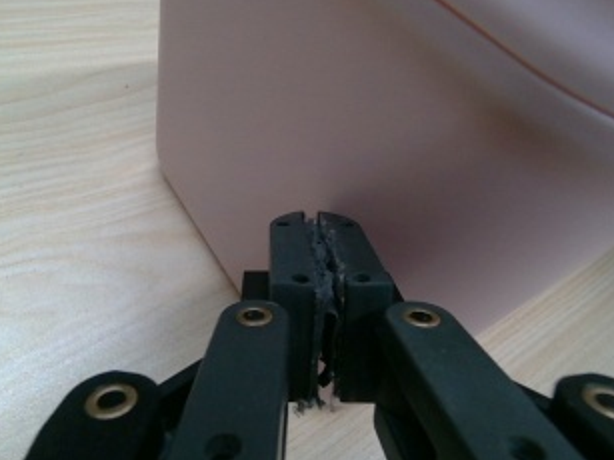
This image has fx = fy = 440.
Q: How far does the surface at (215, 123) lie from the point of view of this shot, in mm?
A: The camera is 136 mm from the surface at (215, 123).
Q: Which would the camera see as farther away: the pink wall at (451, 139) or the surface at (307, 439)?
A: The surface at (307, 439) is further.
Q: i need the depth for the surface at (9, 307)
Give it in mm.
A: 142 mm.
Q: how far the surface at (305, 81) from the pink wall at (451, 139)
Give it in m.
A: They're about 0.033 m apart.
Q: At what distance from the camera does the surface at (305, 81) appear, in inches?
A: Roughly 3.5 in.
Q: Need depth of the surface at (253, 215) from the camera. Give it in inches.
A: 5.5 in or so.
